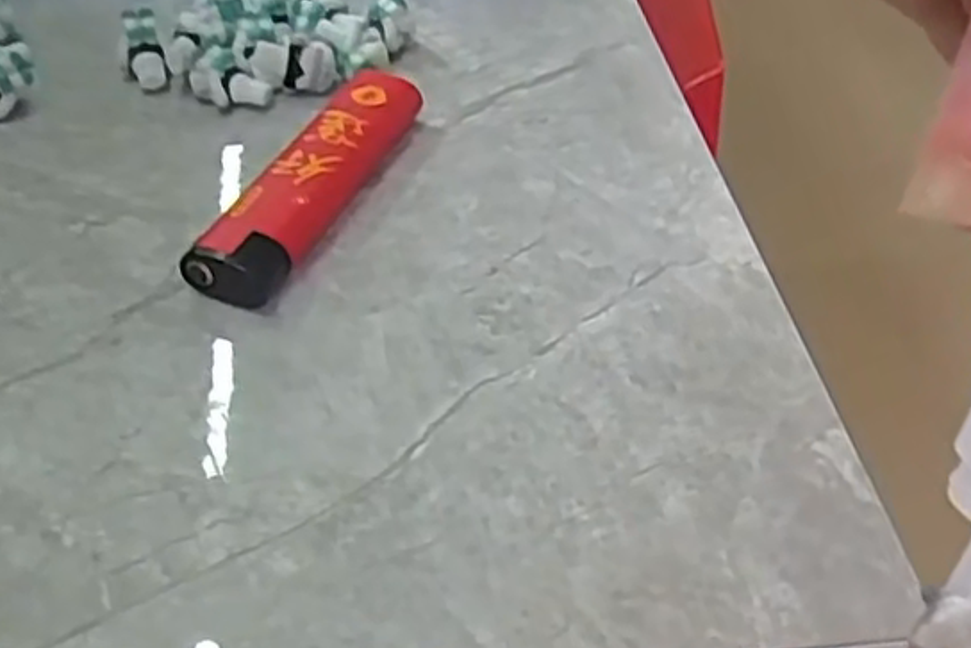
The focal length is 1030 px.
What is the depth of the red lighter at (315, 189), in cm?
22.6
